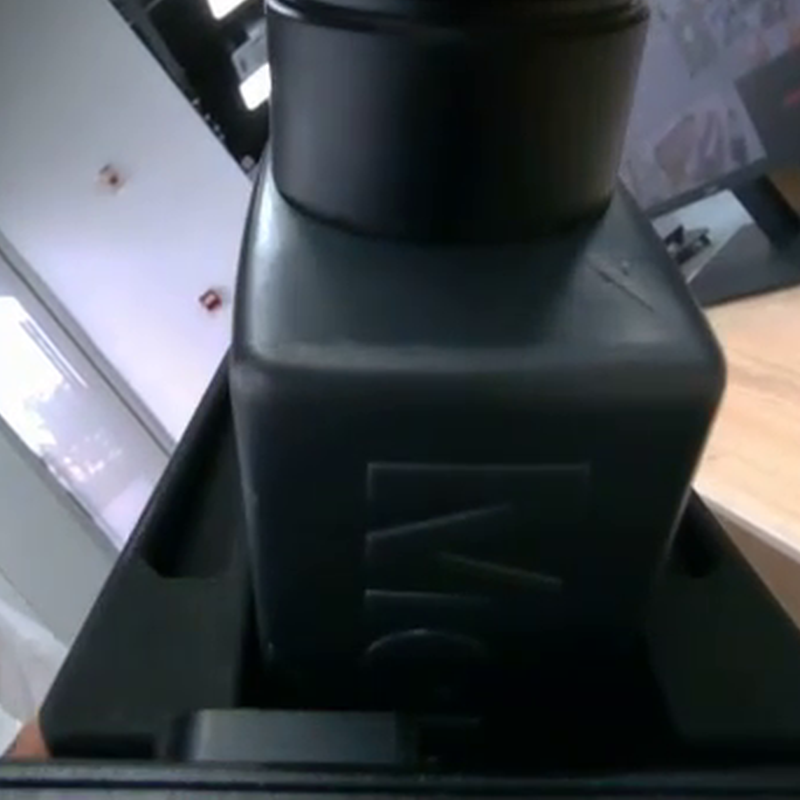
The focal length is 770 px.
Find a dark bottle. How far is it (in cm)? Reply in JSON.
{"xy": [476, 366], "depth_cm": 5.6}
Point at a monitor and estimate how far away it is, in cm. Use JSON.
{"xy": [787, 71], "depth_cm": 73.6}
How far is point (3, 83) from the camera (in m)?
3.558
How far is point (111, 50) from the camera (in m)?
3.579
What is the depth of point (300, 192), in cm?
7.0
